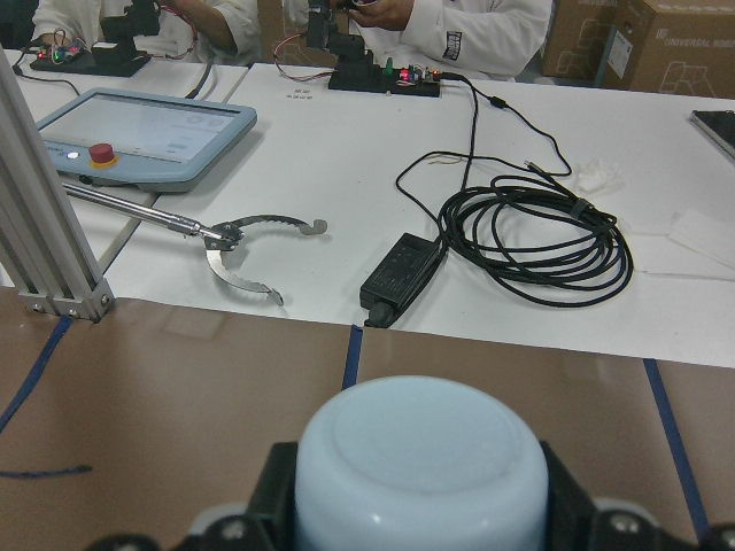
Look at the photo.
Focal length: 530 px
> Point (503, 498) further away than point (154, 463)? True or false?
False
> Point (45, 96) further away than point (185, 457)? True or false?
True
> Point (109, 95) further away than point (461, 260)? True or false?
True
> From point (45, 96), how far is point (109, 95)?
5.8in
> In this picture, how far from the camera is point (654, 420)?
15.5in
> Could you work out the distance between point (185, 457) and point (654, 420)?
13.3in
